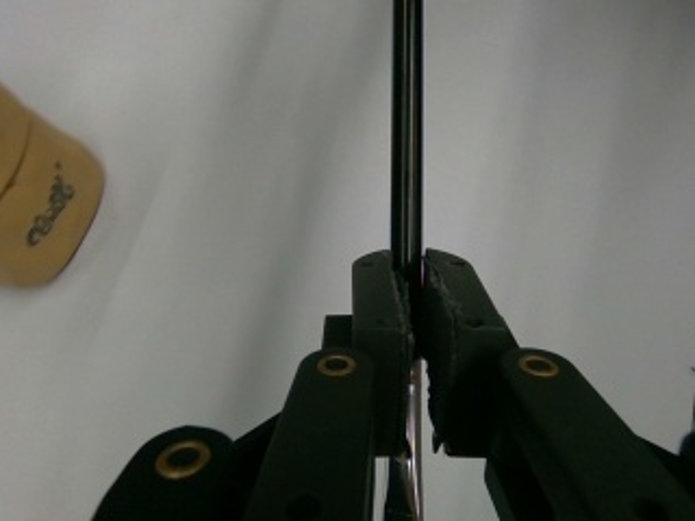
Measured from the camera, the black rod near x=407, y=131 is 9.2 centimeters away.
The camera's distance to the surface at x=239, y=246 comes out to 24.5 centimeters.
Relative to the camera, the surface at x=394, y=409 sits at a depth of 7.8 centimeters.
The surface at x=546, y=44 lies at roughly 25.8 centimeters from the camera.
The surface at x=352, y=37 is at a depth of 26.9 centimeters.
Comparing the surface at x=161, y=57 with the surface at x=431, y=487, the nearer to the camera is the surface at x=431, y=487.
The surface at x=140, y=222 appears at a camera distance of 25.2 centimeters.
